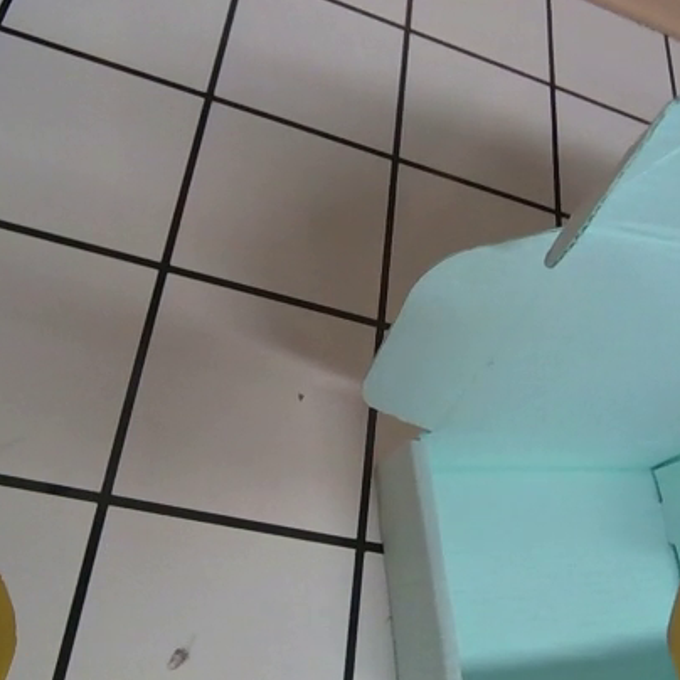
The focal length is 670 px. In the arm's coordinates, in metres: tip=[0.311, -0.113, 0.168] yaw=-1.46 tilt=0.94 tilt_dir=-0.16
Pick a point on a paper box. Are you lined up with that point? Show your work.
Paper box: at (554, 621)
Going straight down, the gripper lands at: (179, 644)
Offset right in the image ~ 0.154 m
Offset up in the image ~ 0.011 m
Image right, in the arm's axes = (cos(yaw), sin(yaw)) = (cos(-1.46), sin(-1.46)) = (0.111, -0.994)
Image up, in the arm's axes = (-sin(yaw), cos(yaw)) = (0.994, 0.111)
Move = offset right * image right + offset up * image up = 0.154 * (0.111, -0.994) + 0.011 * (0.994, 0.111) = (0.028, -0.152) m
New position = tip + move = (0.311, -0.113) + (0.028, -0.152) = (0.339, -0.265) m
Length of the move = sqrt(0.028**2 + (-0.152)**2) = 0.155 m
Lined up (within 0.02 m)? 0.155 >= 0.02, so no
